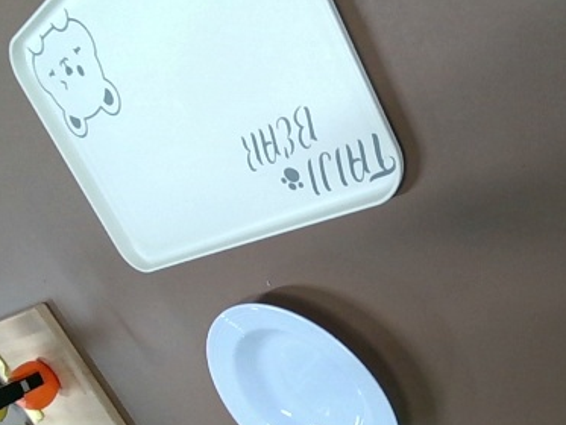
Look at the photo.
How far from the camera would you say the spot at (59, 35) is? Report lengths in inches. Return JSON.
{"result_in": 22.3}

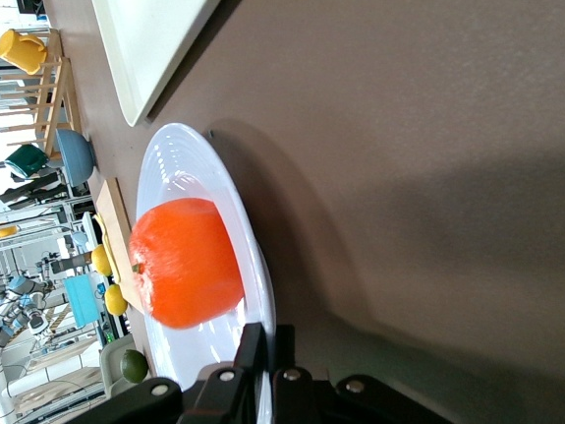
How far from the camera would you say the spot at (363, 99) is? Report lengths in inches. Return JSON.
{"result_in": 4.9}

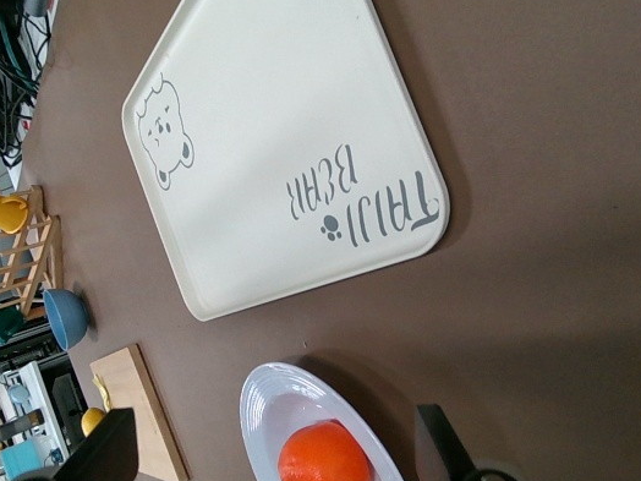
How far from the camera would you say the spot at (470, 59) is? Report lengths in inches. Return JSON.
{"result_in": 9.5}

